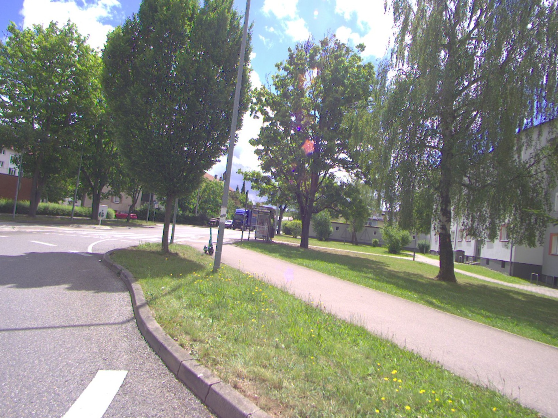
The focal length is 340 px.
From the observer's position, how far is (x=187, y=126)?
1051 centimetres

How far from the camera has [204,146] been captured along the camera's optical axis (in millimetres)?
11450

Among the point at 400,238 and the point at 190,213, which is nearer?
the point at 400,238

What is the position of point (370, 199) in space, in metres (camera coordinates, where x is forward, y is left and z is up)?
(48.99, -13.16, 1.28)

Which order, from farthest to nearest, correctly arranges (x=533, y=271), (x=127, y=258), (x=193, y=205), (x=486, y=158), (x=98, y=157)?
(x=193, y=205) → (x=98, y=157) → (x=533, y=271) → (x=486, y=158) → (x=127, y=258)

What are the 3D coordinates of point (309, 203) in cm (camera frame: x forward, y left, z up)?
(2671, -239, 40)

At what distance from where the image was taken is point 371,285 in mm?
9656

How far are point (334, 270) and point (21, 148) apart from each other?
1054 inches

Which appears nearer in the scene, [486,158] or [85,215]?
[486,158]

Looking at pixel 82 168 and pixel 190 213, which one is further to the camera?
pixel 190 213

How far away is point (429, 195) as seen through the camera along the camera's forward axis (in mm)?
14814

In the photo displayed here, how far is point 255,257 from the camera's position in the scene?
568 inches

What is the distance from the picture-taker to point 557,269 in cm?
2194

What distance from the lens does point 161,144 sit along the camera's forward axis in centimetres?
1038

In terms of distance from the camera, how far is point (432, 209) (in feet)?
48.6

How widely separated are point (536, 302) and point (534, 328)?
725 cm

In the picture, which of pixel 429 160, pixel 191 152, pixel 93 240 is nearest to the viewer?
pixel 191 152

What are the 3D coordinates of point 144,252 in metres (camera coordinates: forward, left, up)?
(11.60, 4.52, -1.40)

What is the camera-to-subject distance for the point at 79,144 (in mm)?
32390

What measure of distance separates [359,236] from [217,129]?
48393 millimetres

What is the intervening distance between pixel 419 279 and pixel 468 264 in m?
20.5

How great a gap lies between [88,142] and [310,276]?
1198 inches

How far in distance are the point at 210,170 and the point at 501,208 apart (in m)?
12.0
